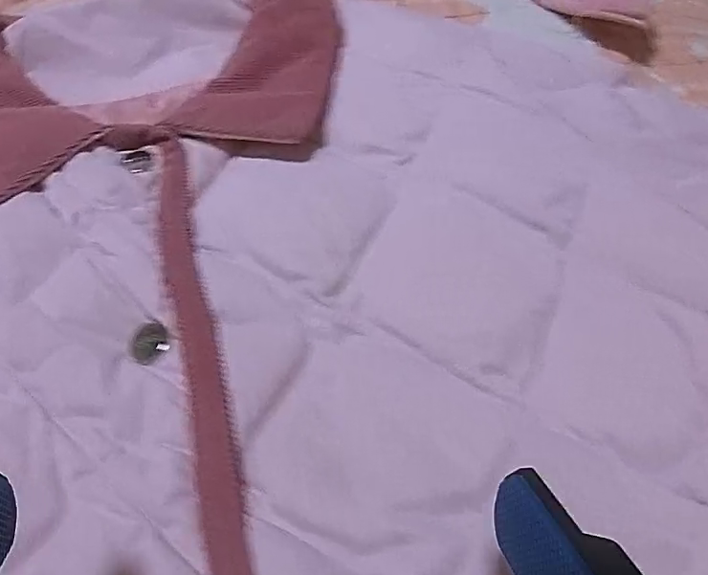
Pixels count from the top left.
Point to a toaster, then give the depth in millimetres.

not in the image

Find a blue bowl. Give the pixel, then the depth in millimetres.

not in frame

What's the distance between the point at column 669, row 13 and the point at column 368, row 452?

486 millimeters

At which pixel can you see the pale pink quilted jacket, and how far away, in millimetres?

column 348, row 301, 204 millimeters

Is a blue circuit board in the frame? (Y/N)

N

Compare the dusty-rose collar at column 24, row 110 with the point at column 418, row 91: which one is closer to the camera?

the dusty-rose collar at column 24, row 110

